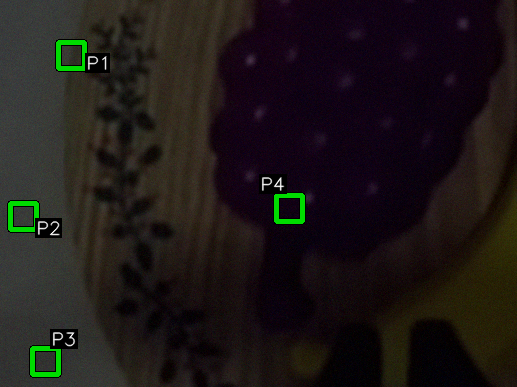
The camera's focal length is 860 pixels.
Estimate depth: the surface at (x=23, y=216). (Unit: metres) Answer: 0.303
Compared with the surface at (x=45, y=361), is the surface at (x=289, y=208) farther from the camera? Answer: no
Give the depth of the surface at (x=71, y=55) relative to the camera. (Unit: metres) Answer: 0.283
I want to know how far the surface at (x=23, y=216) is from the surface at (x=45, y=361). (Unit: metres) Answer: 0.053
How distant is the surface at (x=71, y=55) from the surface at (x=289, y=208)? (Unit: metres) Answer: 0.106
